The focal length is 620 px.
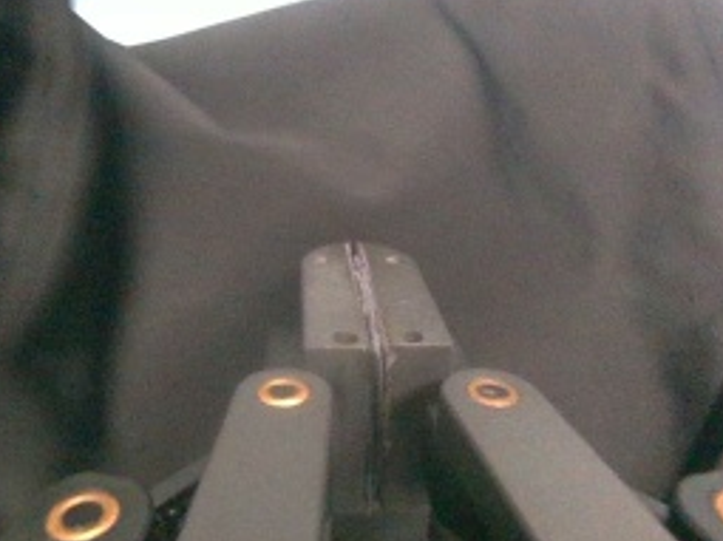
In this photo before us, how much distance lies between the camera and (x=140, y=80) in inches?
5.02

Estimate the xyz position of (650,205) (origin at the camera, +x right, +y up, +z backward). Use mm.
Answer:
(63, 15, -143)

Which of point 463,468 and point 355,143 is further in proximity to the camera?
point 355,143

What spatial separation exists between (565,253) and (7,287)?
115 millimetres

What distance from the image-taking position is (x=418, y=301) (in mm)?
90

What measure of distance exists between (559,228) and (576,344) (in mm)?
26

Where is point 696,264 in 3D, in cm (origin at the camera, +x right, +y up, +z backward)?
(7.0, 0.1, -13.8)

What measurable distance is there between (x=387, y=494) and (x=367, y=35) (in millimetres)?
100

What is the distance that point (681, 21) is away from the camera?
0.15m

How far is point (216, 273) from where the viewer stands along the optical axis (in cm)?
12.0

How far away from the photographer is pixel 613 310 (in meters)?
0.14

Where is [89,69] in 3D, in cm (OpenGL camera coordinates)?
(-5.8, 4.3, -12.5)

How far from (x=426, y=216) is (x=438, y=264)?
0.035ft

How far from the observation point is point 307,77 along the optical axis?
137 millimetres

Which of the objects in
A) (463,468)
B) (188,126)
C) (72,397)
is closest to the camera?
(463,468)

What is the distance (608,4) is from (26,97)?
0.13m

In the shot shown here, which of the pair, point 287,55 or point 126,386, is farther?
point 287,55

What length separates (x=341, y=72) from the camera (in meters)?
0.14

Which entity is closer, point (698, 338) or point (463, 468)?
point (463, 468)

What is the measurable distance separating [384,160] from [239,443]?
0.08 metres

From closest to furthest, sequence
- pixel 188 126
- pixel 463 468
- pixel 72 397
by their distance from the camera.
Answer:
pixel 463 468
pixel 72 397
pixel 188 126

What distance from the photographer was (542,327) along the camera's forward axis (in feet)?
0.43

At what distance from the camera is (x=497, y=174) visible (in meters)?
0.14
